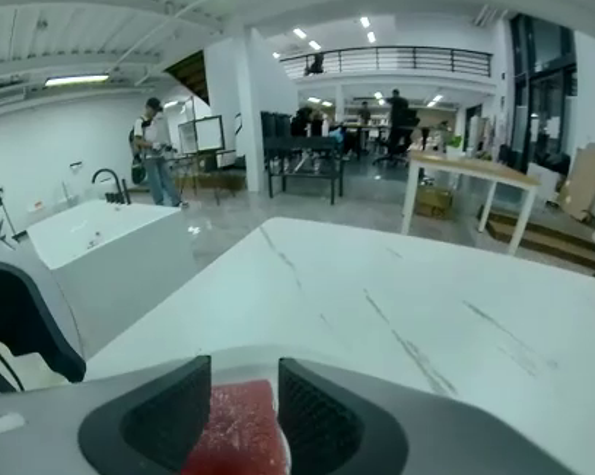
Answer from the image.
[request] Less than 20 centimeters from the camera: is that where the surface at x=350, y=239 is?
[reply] no
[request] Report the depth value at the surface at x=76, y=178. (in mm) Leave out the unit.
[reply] 3002
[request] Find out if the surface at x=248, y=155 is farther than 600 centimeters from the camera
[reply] no
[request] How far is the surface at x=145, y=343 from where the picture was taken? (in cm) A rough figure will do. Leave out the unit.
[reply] 16
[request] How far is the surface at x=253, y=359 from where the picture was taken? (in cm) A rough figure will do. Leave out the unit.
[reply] 15
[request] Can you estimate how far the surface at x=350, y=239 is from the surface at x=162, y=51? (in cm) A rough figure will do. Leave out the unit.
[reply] 502
